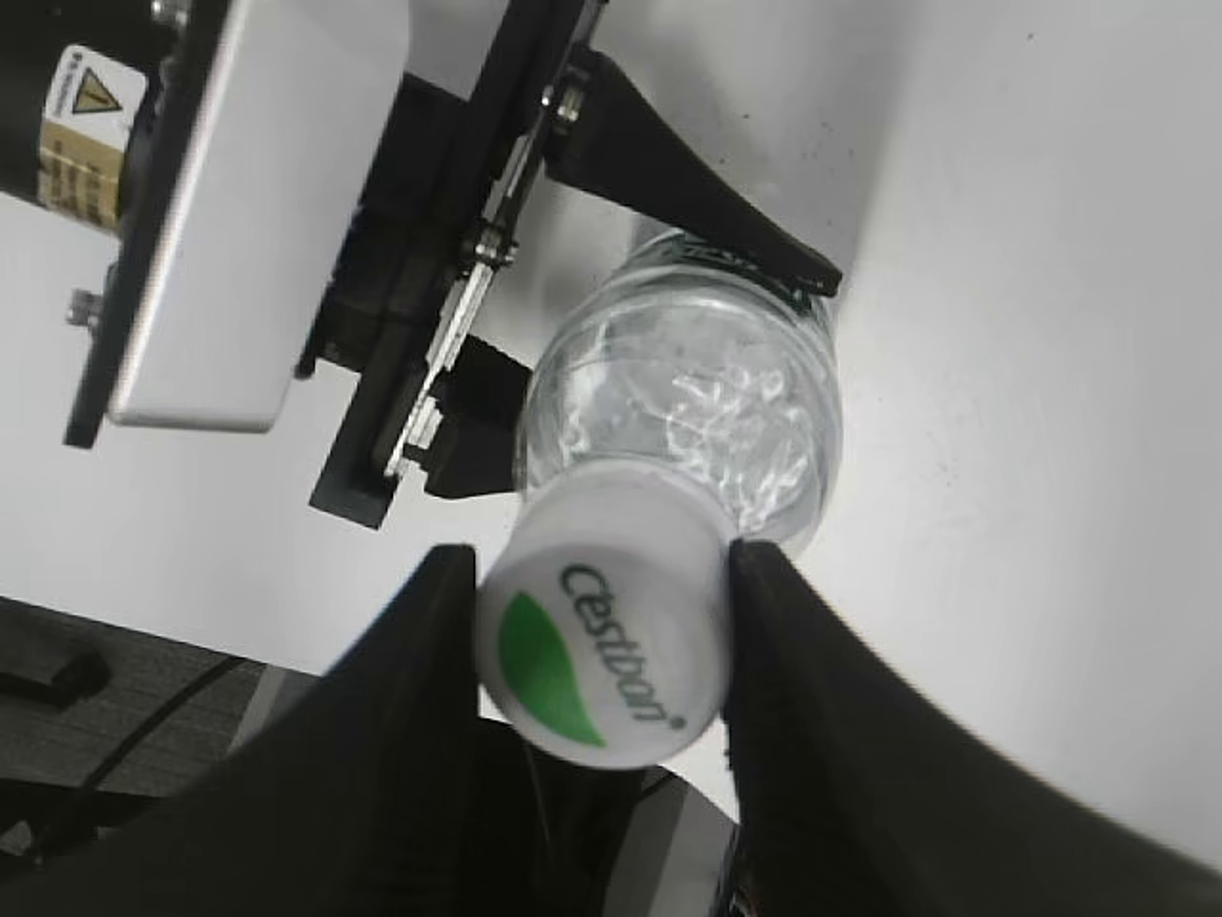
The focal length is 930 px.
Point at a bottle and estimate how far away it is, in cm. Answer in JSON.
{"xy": [680, 425], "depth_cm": 14.6}
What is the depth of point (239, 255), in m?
0.12
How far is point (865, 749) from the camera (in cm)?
7.5
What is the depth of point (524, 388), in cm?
23.1
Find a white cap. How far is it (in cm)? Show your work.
Pixel: (604, 606)
Edges: (601, 767), (606, 461)
Apparent size = sqrt((606 - 601)^2 + (767 - 461)^2) = 306 px
Actual size ≈ 3.6 cm
Depth = focal length * actual size / apparent size = 930 * 3.6 / 306 = 10.9 cm
